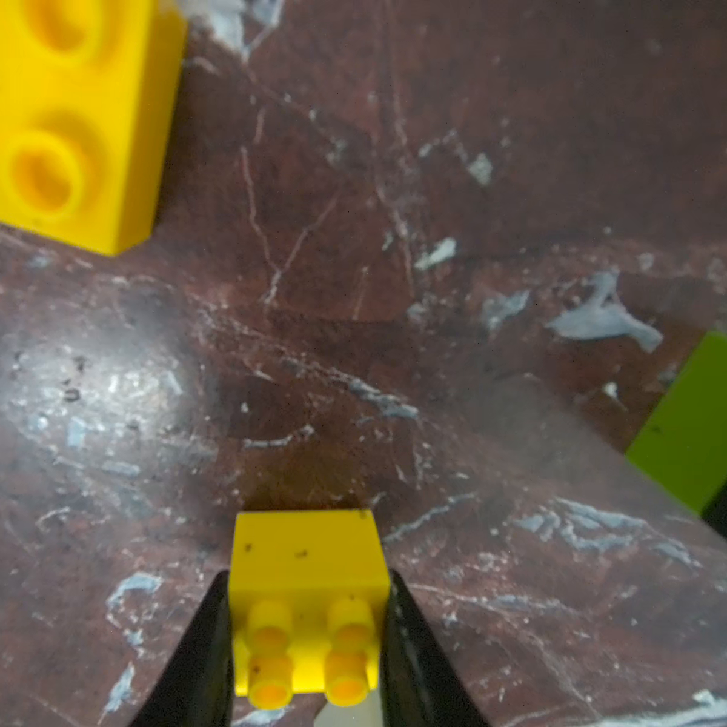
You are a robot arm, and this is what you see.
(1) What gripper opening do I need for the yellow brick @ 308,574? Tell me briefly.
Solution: The physical width of the yellow brick @ 308,574 comes out to 3.1 centimetres.
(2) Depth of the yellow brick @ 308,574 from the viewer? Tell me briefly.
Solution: The distance from the camera to the yellow brick @ 308,574 is 8.2 centimetres.
